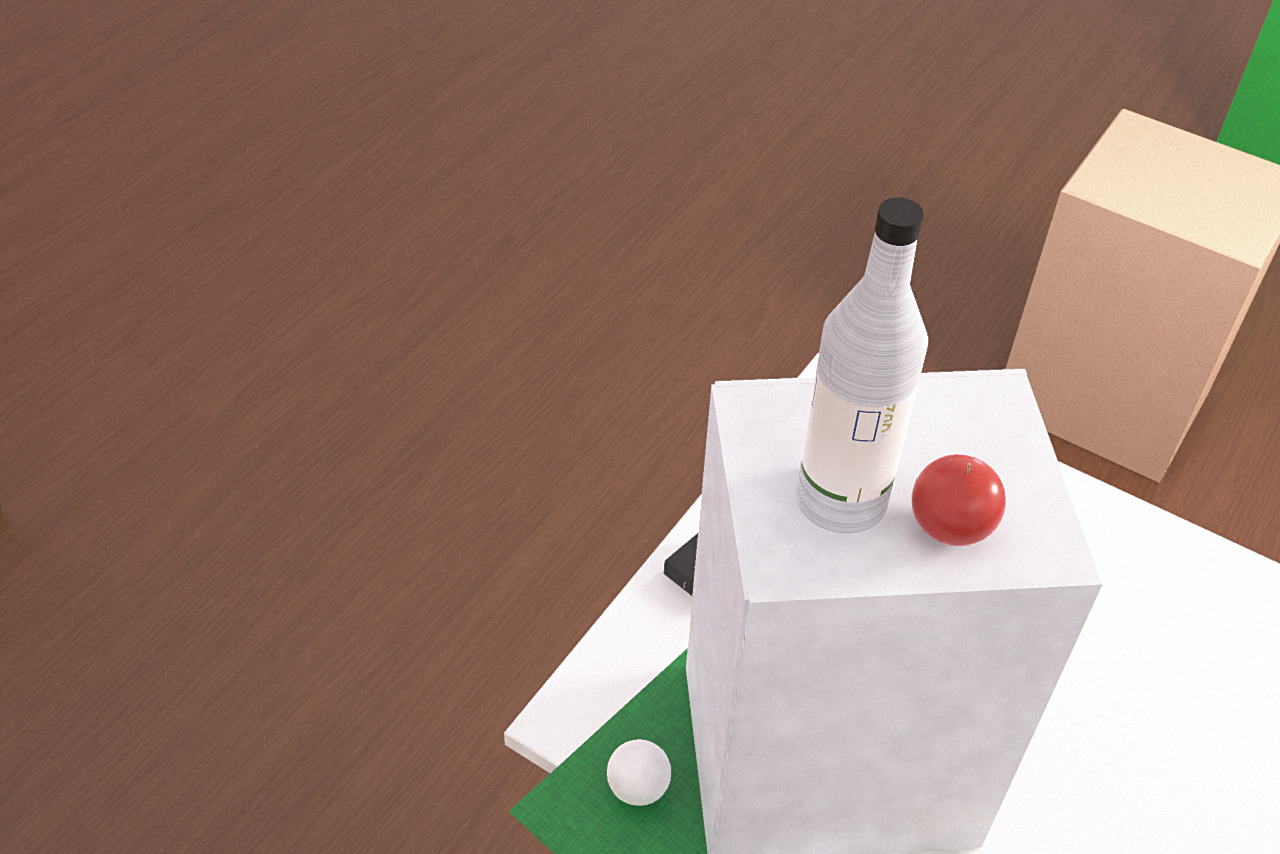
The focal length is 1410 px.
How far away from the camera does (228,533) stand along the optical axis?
2.777 meters

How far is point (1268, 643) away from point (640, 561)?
1.338m

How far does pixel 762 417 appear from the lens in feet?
4.000

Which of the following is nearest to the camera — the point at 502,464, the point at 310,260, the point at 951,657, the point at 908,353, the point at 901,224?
the point at 901,224

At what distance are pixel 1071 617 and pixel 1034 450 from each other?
0.148 m

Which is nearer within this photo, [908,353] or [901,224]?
[901,224]

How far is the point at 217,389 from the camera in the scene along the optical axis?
3.033 m

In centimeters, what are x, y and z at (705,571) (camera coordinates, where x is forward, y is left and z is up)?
(135.4, -6.3, -13.9)

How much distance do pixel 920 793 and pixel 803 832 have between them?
12.6 centimetres

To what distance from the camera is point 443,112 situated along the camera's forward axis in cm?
371.5

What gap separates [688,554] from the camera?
166.2 centimetres

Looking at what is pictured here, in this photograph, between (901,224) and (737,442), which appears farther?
(737,442)

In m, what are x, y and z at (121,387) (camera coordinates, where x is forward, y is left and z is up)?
(3.030, 1.113, 0.085)

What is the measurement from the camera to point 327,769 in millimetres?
2443

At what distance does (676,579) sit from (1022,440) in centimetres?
56.0

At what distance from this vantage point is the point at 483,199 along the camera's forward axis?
348.1cm

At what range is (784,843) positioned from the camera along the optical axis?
4.630 feet

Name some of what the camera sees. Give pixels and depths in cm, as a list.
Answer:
- bottle (865,383): 100.8 cm
